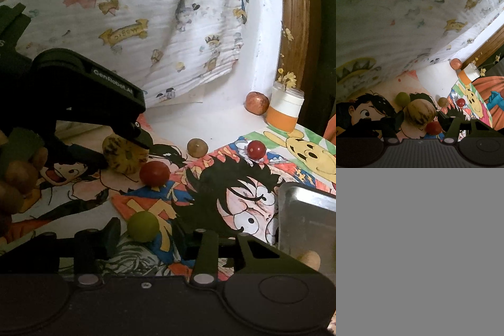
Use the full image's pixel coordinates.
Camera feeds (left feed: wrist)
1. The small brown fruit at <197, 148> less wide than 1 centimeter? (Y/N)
N
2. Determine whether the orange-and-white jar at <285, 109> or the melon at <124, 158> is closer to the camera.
the melon
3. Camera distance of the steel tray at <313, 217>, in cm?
~17.3 centimeters
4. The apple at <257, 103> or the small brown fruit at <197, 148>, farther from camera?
the apple
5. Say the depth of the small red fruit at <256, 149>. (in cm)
~25.7 centimeters
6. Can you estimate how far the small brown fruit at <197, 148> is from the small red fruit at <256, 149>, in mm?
~94 millimeters
